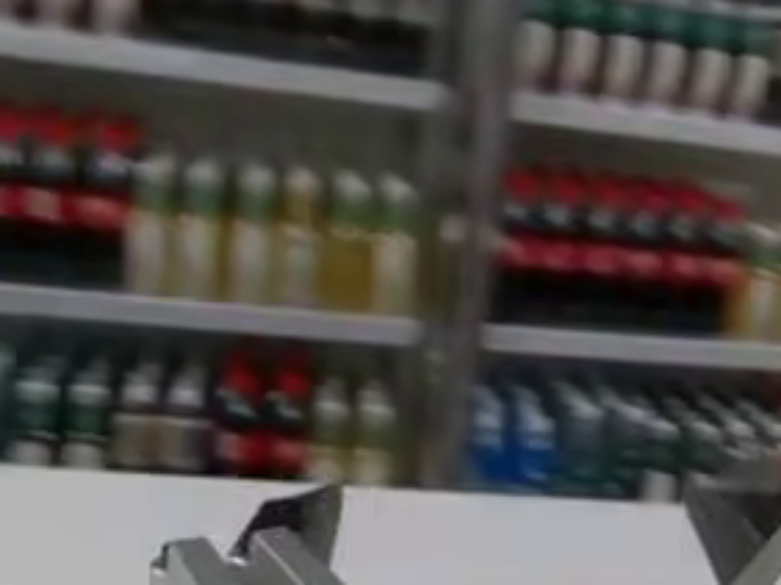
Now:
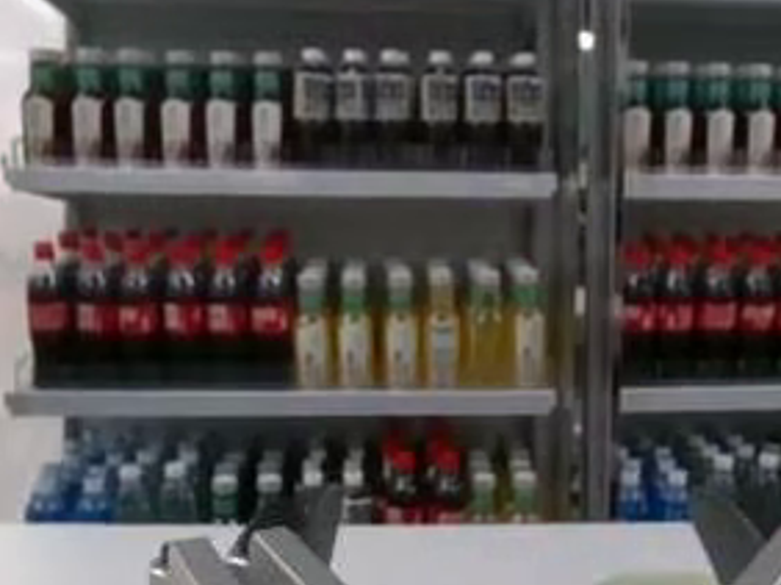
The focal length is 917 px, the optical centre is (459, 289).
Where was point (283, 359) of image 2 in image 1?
[114, 257]
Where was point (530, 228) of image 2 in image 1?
[408, 141]
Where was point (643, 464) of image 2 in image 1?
[507, 407]
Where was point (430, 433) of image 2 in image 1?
[282, 356]
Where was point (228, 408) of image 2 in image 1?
[48, 308]
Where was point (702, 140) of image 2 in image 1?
[604, 66]
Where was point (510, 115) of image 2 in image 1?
[399, 11]
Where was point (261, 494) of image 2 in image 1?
[81, 408]
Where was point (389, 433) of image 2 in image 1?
[235, 352]
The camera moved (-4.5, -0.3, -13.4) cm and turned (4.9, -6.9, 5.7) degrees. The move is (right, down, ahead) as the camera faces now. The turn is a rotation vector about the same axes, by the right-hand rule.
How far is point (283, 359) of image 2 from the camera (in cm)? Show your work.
In image 1: (114, 257)
Lens distortion: small
Without the rotation = (114, 257) rotated by (-4.9, 6.9, -5.7) degrees = (237, 363)
Disparity in x = 237 - 283 = -46 px
Pixels from centre = 237 - 459 = -222 px
Depth = (focal length × move right - pixels from centre × move ahead) / disparity = (917 × (-4.5) - (-222) × (-13.4)) / (-46) = (-4126.5 - 2974.8) / (-46) = -7101.3 / (-46) = 154.4 cm
